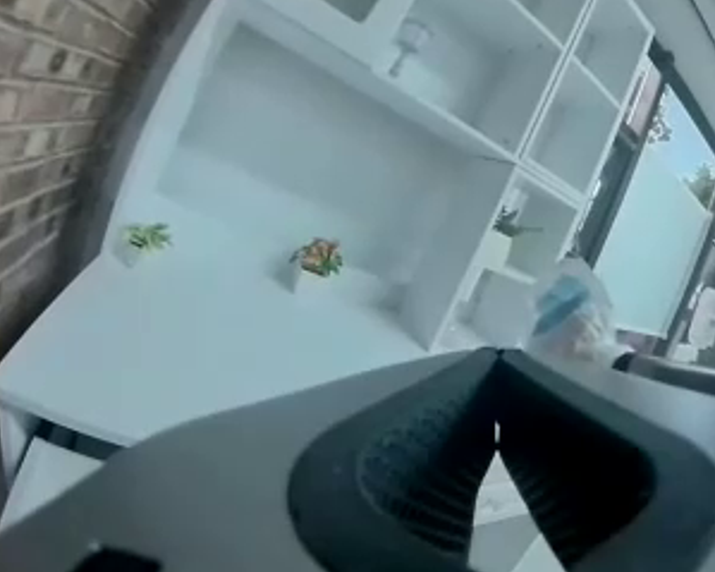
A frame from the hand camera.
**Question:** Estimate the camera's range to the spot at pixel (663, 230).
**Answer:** 194.5 cm

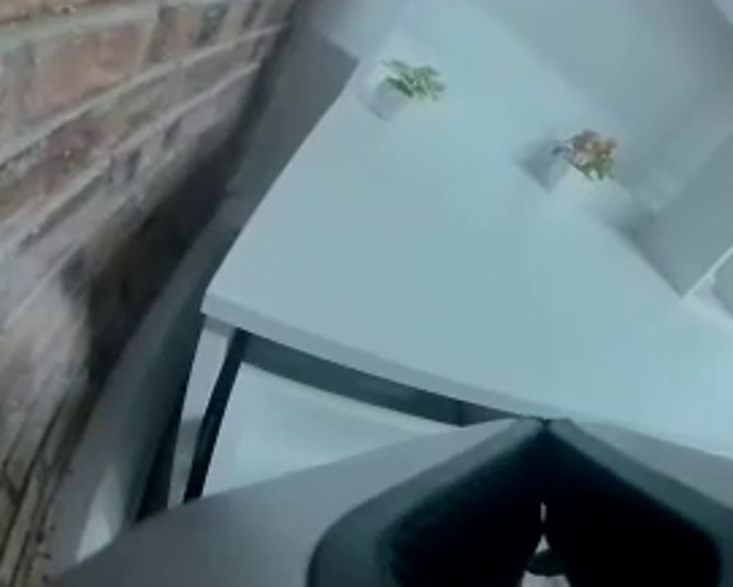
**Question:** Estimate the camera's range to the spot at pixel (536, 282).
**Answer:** 37.6 cm

